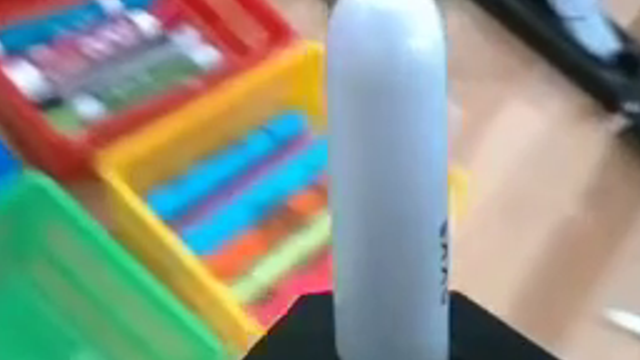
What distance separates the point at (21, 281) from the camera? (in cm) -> Around 34.7 centimeters.
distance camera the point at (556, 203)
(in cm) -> About 51.6 centimeters from the camera.
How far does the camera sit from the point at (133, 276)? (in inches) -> It's 12.3 inches away.
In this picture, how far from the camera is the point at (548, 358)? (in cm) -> The point at (548, 358) sits about 8.4 centimeters away.
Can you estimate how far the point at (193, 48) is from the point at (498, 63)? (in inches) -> Around 9.3 inches, point to point.
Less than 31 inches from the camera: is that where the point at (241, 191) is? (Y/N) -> Y
